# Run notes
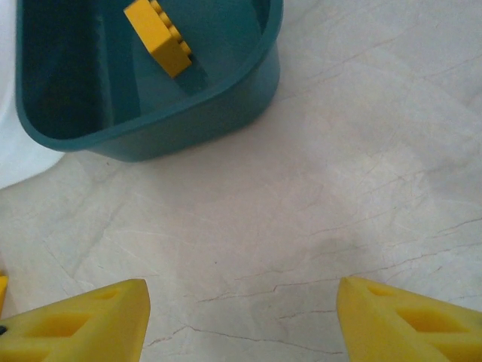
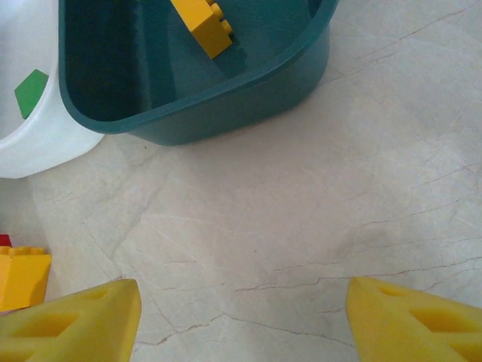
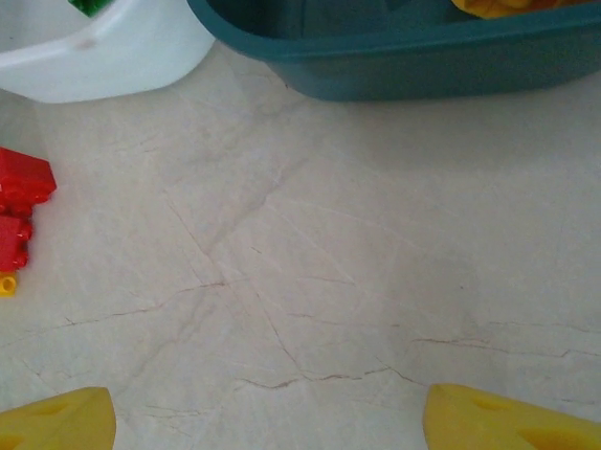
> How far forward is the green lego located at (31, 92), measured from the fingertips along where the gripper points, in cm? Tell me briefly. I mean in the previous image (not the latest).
Roughly 20.5 centimeters.
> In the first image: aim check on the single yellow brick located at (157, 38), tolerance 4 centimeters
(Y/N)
N
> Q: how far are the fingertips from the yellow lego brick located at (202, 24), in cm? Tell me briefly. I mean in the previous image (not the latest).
Around 16.6 centimeters, I'd say.
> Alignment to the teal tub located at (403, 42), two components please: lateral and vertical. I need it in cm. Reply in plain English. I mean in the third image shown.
3.5 centimeters to the right and 7.5 centimeters up in the gripper's own frame.
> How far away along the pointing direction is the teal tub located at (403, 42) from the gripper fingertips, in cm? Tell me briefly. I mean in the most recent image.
I'd say 5.2 centimeters.
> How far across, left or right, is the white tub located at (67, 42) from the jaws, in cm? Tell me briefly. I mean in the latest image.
Around 7.5 centimeters to the left.
